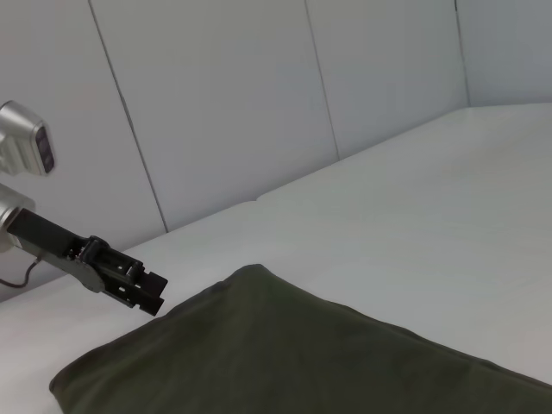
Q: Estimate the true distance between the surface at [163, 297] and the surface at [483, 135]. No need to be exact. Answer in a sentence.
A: Measured point to point, the surface at [163, 297] and the surface at [483, 135] are 638 millimeters apart.
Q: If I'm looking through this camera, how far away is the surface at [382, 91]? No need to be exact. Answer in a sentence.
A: The surface at [382, 91] lies at roughly 1080 millimeters from the camera.
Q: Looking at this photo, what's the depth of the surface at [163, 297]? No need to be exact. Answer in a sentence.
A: The range from the camera to the surface at [163, 297] is 614 millimeters.
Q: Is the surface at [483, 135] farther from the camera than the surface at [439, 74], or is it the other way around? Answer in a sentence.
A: In this photo, of the surface at [483, 135] and the surface at [439, 74], the more distant one is the surface at [439, 74].
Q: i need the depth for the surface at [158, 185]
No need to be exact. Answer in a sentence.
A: From the viewpoint of this photo, the surface at [158, 185] is 862 millimeters away.
